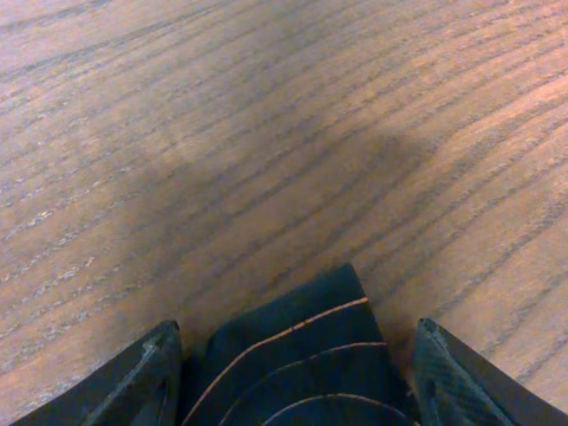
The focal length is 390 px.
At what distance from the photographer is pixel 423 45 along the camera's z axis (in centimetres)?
11.6

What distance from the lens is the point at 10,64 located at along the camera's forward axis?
12.0cm

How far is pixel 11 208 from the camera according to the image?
0.361 ft

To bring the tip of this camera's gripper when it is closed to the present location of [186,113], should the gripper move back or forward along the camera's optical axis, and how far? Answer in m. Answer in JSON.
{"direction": "forward", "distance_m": 0.019}

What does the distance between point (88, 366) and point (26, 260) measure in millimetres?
34

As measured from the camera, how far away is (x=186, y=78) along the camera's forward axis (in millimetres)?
116

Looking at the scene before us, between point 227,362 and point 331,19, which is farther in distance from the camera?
point 331,19

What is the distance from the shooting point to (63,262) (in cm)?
10.7

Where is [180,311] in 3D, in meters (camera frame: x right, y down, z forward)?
(-0.027, 0.026, 0.103)

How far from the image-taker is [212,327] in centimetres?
10.2

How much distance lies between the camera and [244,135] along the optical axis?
0.11m

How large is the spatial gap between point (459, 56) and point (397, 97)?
25 mm

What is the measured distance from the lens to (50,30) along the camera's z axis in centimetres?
12.2

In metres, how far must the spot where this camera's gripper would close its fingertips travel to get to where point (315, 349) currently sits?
0.006

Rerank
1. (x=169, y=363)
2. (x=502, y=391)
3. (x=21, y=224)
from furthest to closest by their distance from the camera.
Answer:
(x=21, y=224) > (x=169, y=363) > (x=502, y=391)

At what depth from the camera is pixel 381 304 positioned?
0.10 metres

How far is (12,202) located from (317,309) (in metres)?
0.09

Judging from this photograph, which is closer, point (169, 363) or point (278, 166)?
point (169, 363)

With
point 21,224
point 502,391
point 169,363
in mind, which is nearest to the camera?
point 502,391

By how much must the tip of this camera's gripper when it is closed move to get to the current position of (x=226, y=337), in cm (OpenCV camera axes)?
(-1.7, -0.2, 0.4)

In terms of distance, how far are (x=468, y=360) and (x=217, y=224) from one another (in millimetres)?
69

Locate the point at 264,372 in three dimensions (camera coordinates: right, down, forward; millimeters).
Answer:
(-5, 40, 96)

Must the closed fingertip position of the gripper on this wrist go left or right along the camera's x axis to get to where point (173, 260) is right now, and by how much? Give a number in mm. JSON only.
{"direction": "left", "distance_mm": 33}

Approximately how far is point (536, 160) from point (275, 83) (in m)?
0.08

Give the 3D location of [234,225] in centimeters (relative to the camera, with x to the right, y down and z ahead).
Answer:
(-1.3, 0.3, 10.7)

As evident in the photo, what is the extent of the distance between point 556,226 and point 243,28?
109mm

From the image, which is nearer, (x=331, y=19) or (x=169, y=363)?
(x=169, y=363)
